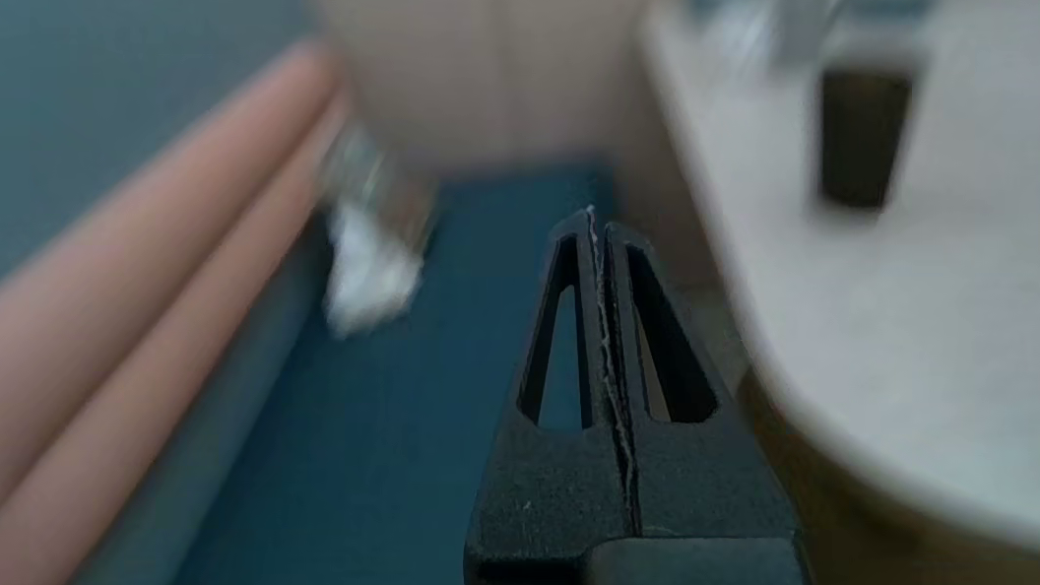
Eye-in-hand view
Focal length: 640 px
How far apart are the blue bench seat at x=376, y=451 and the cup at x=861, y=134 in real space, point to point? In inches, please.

25.0 in

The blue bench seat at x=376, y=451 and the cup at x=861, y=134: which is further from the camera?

the blue bench seat

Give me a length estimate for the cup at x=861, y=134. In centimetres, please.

11.0 cm

